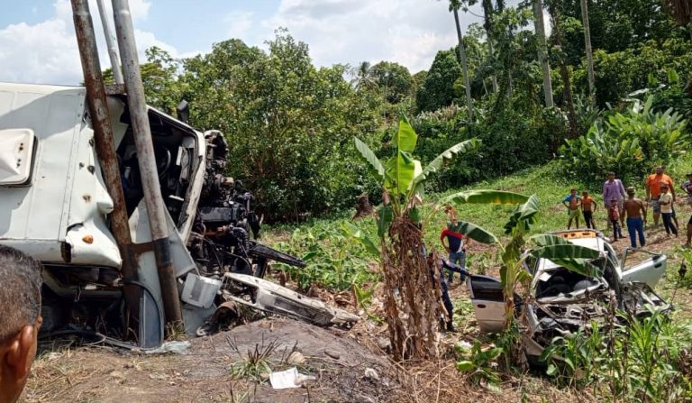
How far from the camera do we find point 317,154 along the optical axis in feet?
64.4

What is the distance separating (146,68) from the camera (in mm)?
18469

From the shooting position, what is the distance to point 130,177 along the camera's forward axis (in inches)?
283

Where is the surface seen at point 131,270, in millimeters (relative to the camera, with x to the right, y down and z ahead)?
(-2403, 766, 6516)

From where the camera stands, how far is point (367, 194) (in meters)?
21.4

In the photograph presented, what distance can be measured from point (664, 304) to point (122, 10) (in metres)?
7.29

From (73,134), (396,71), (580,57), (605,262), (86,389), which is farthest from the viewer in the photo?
(396,71)

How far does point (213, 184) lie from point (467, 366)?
14.2 feet

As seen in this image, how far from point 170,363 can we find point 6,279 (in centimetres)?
428

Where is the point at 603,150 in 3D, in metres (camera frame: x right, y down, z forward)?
(8.37, -1.67, 18.95)

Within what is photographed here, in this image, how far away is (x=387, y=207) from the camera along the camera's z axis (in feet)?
22.4

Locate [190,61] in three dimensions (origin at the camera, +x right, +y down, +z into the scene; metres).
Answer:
(-5.62, -5.05, 21.08)

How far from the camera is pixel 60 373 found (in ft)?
17.1

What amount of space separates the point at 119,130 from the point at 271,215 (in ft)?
43.6

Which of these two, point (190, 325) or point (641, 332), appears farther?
point (190, 325)

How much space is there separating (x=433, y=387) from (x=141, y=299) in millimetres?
3314

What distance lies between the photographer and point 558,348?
6438 mm

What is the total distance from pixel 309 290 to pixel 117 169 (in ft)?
13.7

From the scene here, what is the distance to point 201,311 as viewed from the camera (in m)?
6.96

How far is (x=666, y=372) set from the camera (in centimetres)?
531

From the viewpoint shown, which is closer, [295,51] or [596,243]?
[596,243]

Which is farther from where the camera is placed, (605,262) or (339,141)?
(339,141)

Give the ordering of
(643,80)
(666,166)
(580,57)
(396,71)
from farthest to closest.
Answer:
(396,71)
(580,57)
(643,80)
(666,166)
